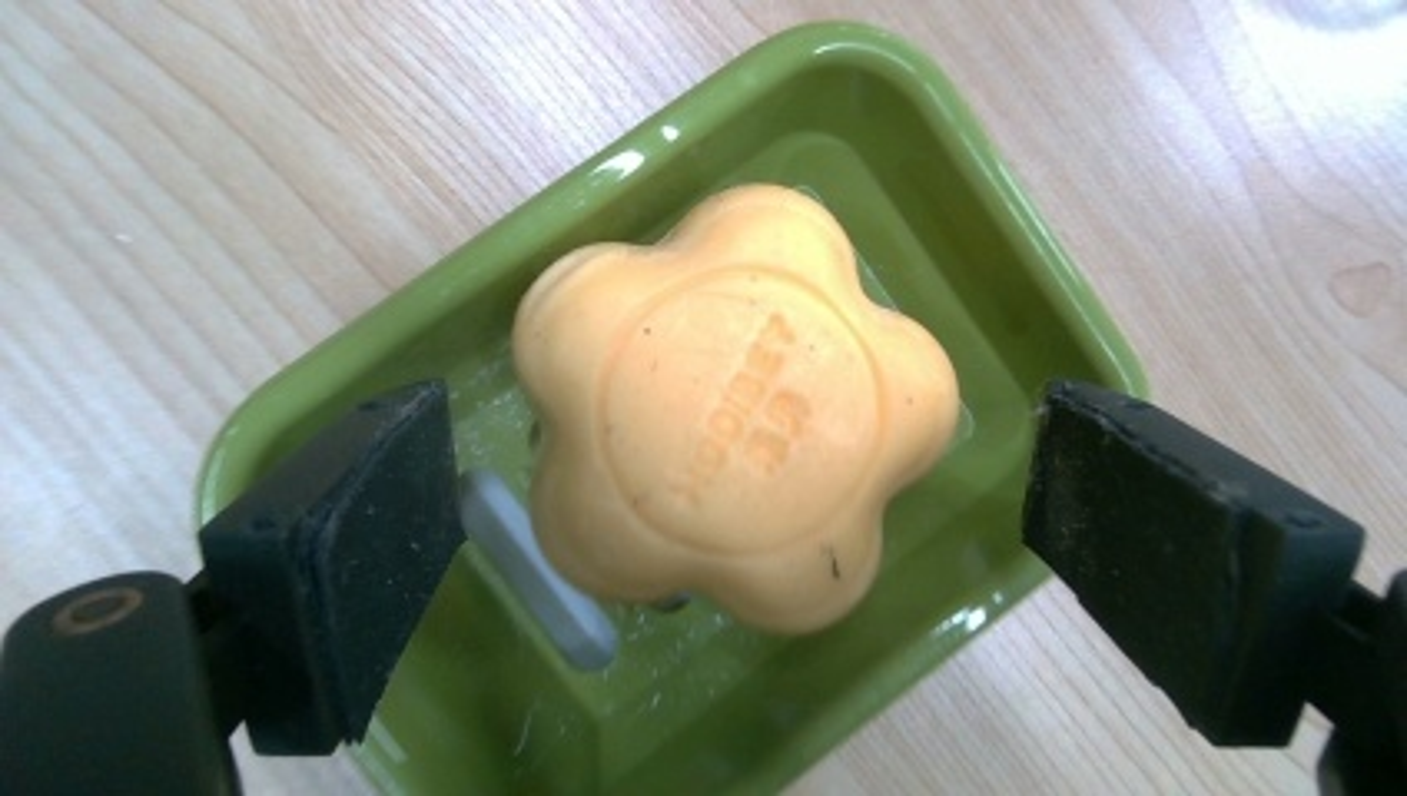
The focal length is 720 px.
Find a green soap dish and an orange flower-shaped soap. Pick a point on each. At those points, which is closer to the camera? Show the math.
Green soap dish: pixel (897, 101), depth ≈ 11.9 cm
Orange flower-shaped soap: pixel (731, 406), depth ≈ 9.6 cm
Depths: 9.6 < 11.9
Closer to the camera: orange flower-shaped soap
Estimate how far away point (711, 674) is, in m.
0.126
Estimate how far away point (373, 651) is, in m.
0.069
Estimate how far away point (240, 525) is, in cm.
6.1
